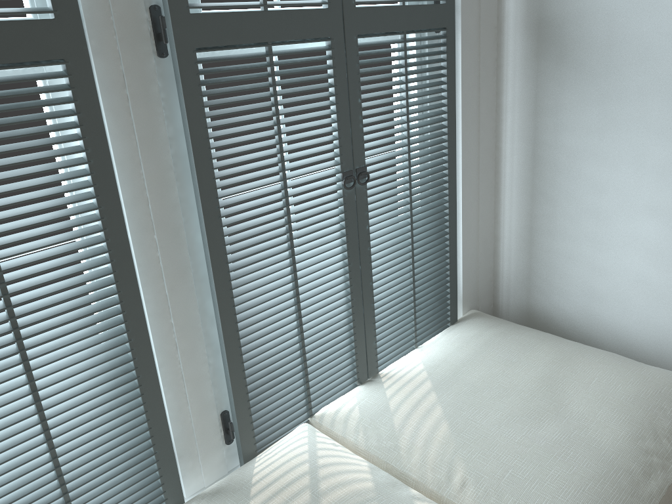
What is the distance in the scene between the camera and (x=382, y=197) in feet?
5.01

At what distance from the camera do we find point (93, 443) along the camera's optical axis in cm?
110

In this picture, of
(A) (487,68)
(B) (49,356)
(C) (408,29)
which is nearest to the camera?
(B) (49,356)

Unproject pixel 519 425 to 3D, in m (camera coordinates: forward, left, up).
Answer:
(1.34, -0.42, -0.40)

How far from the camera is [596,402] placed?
139cm

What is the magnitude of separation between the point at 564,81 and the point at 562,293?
66 centimetres

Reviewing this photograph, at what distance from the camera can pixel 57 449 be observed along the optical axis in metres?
1.05

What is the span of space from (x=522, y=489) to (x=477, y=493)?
0.09 m

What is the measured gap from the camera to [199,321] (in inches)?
49.8

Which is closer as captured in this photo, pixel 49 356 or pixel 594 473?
pixel 49 356

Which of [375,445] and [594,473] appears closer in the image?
[594,473]

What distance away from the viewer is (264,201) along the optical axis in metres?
1.26

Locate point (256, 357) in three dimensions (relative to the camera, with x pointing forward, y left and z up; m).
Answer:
(1.35, 0.18, -0.25)

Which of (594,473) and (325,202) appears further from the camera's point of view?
(325,202)

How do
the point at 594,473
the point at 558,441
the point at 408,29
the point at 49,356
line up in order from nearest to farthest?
1. the point at 49,356
2. the point at 594,473
3. the point at 558,441
4. the point at 408,29

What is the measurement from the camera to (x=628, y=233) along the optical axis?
166 centimetres

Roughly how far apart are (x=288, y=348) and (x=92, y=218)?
568 mm

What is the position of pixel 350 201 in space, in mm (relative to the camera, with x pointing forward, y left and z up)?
(1440, -35, 126)

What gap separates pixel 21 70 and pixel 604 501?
1.32m

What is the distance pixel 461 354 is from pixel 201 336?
2.47 ft

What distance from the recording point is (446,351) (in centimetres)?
168

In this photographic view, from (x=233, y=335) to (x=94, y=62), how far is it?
0.61 meters

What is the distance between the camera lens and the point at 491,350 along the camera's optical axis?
64.9 inches
